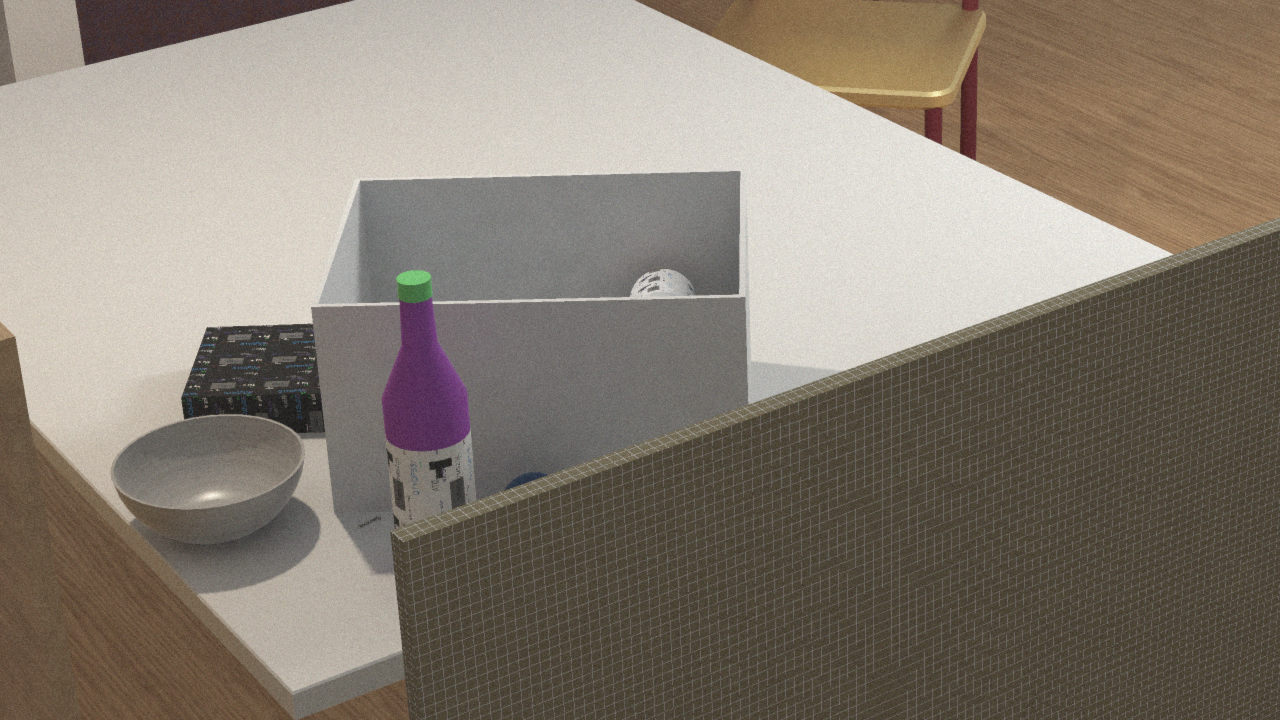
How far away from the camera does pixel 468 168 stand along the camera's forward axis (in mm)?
3230

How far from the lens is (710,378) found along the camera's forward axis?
240.2 cm

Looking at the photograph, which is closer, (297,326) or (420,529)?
(420,529)

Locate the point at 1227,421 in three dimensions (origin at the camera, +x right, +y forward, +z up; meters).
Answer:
(0.532, 2.345, -0.056)

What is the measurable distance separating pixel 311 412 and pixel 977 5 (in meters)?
2.074

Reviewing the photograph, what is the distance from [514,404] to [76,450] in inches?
19.52

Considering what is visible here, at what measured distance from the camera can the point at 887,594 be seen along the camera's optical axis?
2.180 m

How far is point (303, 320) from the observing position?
9.396ft

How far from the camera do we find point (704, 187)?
263.4 cm

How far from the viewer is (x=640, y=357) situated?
239.5 centimetres

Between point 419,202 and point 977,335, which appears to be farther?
point 419,202

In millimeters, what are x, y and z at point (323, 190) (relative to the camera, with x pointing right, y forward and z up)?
(-390, 3188, 209)

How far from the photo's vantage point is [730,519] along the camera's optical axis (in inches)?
80.60

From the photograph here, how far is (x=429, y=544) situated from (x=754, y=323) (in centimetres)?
97.6

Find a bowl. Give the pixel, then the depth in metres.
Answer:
(209, 476), 2.525 metres

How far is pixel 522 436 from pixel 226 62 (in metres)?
1.351

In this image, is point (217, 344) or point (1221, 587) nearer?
point (1221, 587)

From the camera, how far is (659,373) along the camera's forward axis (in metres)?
2.402
